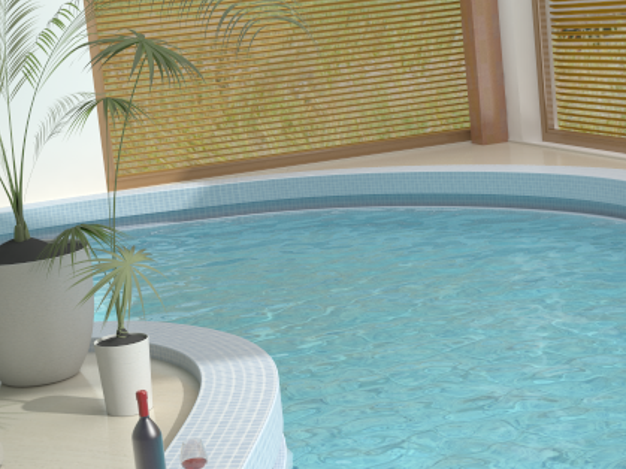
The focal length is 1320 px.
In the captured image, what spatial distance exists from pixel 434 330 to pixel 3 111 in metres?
6.62

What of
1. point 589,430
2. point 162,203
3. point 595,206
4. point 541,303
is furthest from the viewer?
point 162,203

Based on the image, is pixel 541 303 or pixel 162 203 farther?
pixel 162 203

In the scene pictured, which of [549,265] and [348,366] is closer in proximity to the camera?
[348,366]

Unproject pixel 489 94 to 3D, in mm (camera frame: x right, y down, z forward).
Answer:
(1860, -1481, 14146)

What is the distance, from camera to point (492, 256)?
976 cm

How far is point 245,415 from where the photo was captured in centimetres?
544

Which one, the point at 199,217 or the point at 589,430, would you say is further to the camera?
the point at 199,217

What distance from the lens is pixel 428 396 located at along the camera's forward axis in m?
6.59

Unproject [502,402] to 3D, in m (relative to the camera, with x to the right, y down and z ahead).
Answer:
(0.90, 0.80, 6.39)

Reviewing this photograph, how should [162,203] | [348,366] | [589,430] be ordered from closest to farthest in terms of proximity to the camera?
[589,430] < [348,366] < [162,203]

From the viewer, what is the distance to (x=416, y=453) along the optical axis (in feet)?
19.1

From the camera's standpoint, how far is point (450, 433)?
602 centimetres

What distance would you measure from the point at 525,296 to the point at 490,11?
20.4 ft

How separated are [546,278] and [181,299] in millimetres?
2517

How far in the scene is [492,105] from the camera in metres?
14.2

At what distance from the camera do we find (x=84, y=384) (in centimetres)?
644

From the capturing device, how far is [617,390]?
6411 mm

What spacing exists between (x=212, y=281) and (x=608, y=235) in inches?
118

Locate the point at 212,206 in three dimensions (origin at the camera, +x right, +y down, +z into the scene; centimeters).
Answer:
(-97, -27, 1284)

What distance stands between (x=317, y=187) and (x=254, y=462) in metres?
7.70

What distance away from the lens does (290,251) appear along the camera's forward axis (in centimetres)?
1072

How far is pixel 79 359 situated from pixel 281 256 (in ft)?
13.6
